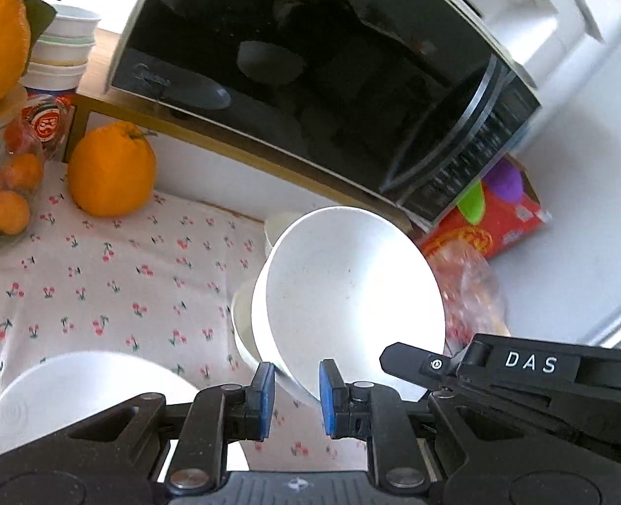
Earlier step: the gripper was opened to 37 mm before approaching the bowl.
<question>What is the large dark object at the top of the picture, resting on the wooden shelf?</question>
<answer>It is a microwave oven with a dark, shiny door.</answer>
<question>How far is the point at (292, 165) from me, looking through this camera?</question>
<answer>approx. 47.4 cm</answer>
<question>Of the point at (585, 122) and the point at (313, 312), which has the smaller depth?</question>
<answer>the point at (313, 312)</answer>
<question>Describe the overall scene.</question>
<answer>A black two-fingered gripper reaches over a surface covered by a white cloth with a small cherry print, with a tilted white bowl just beyond its fingers and a white plate at the lower left. Behind them are an orange, a microwave on a wooden shelf, stacked cups or bowls, and a red box with a clear plastic bag near it.</answer>
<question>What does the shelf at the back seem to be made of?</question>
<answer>Wood, or a wood-look board.</answer>
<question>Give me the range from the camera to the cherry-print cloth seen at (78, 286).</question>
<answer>approx. 27.4 cm</answer>
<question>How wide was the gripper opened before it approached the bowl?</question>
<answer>37 mm</answer>
